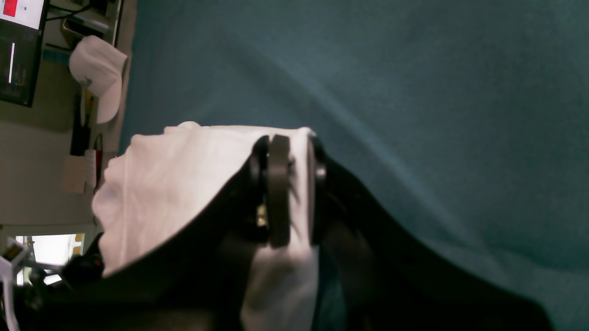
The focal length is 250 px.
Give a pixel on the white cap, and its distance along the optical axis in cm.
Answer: (99,73), 54 cm
